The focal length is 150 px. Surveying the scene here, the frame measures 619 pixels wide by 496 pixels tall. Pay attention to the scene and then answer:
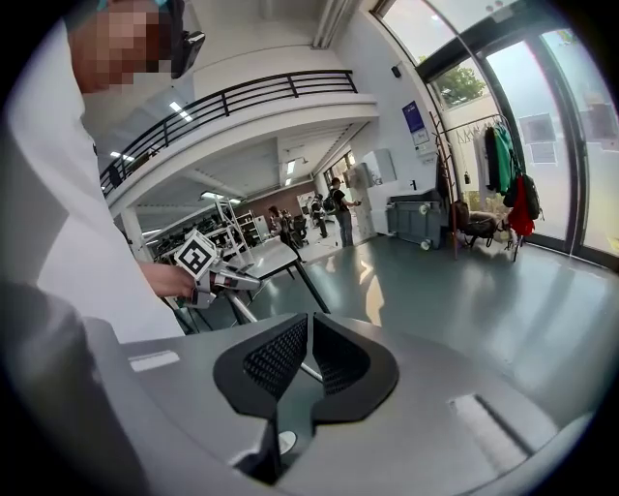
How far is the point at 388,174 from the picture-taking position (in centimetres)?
238.1

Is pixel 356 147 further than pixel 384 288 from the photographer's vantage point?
Yes

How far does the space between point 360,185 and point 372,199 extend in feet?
1.608

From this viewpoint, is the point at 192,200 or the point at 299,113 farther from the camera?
the point at 192,200

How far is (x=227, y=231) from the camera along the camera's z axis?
2123mm

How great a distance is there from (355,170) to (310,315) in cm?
298.6

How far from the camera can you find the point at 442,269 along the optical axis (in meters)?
1.212

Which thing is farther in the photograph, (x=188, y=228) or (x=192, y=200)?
(x=192, y=200)

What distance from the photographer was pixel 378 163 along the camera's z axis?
2327 mm

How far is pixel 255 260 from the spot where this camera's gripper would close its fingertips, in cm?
124.8

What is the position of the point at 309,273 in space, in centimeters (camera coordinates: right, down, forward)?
(0.1, 46.9, 226.0)

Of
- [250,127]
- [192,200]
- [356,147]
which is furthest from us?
[192,200]

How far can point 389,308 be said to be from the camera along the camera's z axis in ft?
3.619

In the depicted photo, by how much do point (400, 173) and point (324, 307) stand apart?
261.9 centimetres

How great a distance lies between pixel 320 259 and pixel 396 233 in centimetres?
141.3

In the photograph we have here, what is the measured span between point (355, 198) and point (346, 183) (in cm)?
41.1

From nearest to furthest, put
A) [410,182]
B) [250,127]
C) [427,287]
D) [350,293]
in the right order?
[427,287] → [350,293] → [250,127] → [410,182]

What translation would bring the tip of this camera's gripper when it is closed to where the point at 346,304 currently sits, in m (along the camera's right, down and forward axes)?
(0.374, 0.541, 1.237)

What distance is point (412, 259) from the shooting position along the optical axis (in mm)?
1623

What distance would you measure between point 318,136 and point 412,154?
2.177 meters

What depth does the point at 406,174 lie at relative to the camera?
2.136 m

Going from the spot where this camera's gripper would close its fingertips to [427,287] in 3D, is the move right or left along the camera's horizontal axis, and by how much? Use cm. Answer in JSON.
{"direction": "right", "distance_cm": 110.6}

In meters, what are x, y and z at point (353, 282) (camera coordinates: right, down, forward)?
(0.524, 0.456, 1.656)

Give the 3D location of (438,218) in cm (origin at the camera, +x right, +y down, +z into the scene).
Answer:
(161.8, -31.3, 147.1)

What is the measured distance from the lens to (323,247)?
348.9 cm

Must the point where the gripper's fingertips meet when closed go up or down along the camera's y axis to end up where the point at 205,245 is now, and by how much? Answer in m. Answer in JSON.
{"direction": "up", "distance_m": 0.049}

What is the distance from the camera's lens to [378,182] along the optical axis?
2.495 m
